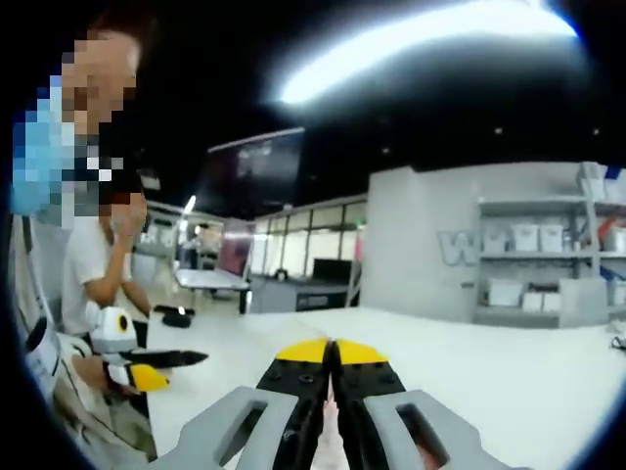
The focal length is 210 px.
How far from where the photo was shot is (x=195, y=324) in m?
0.52

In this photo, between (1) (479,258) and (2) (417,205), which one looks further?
(2) (417,205)

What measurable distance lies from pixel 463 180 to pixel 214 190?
2.98m

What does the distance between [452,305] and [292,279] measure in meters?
2.28

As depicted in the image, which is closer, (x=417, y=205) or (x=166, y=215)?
(x=417, y=205)

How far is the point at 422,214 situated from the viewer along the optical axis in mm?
2717

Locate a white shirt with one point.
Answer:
[94,258]

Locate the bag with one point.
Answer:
(328,440)

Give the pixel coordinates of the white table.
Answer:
(509, 381)

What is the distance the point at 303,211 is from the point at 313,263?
1578 millimetres

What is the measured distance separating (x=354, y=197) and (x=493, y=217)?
8.848ft

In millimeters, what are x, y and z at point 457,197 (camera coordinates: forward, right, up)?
(2422, 1816, 656)

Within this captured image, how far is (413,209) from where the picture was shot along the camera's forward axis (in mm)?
2805

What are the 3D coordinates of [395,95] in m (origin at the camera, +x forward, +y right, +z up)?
(1.799, 0.776, 1.679)

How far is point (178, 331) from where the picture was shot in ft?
1.41

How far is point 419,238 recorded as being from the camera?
8.849ft

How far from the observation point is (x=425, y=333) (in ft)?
2.41

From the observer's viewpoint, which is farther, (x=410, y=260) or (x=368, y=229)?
(x=368, y=229)

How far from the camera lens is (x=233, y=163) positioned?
836 mm

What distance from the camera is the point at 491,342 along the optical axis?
1.750ft
